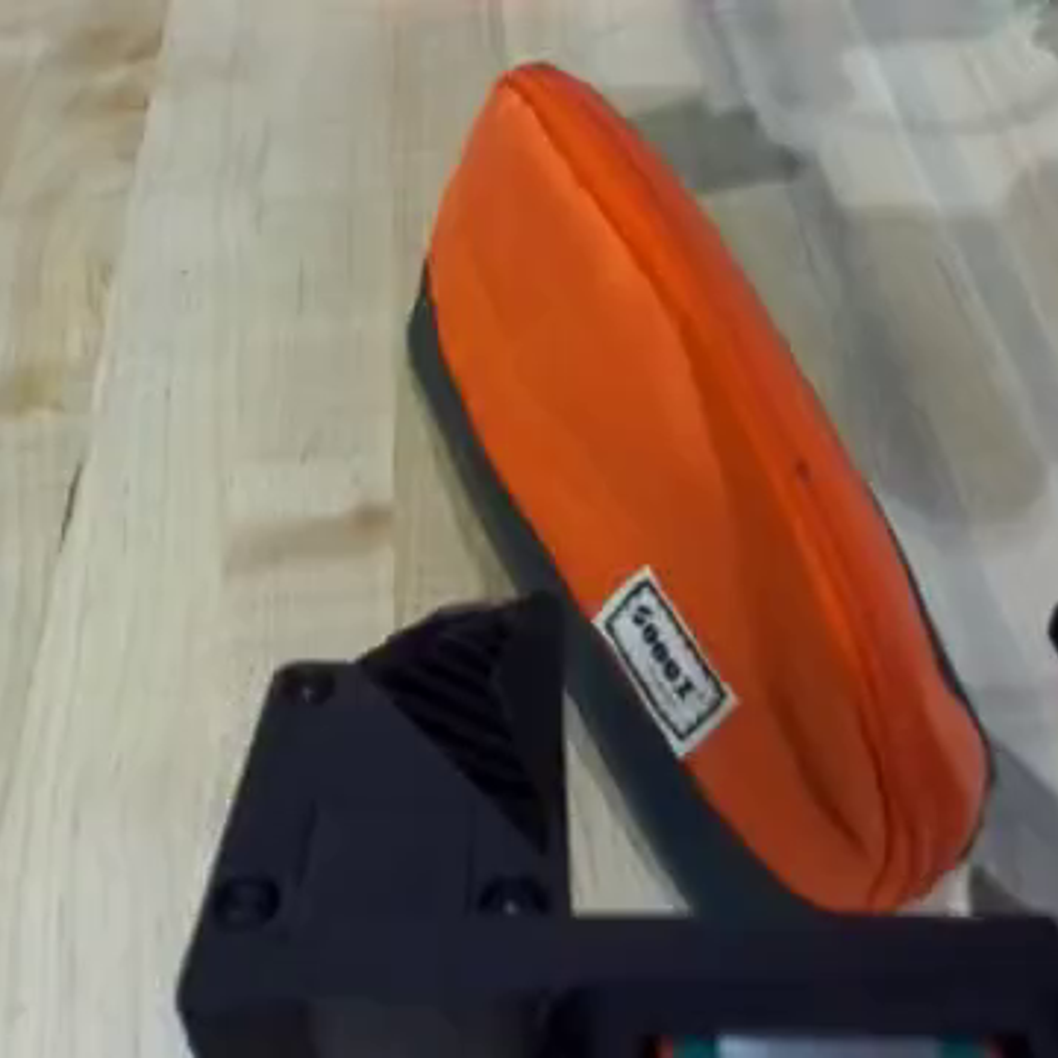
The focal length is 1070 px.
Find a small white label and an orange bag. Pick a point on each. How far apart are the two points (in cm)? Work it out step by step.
Small white label: at (686, 695), depth ≈ 22.6 cm
Orange bag: at (674, 501), depth ≈ 21.6 cm
Gap across the image ≈ 4.1 cm
Depth gap = 22.6 − 21.6 = 1.0 cm
Distance = √(gap across the image² + depth gap²) = √(4.1² + 1.0²) = 4.2 cm
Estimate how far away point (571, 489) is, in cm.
24.5
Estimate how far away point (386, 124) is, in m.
0.399
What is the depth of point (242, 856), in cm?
11.2
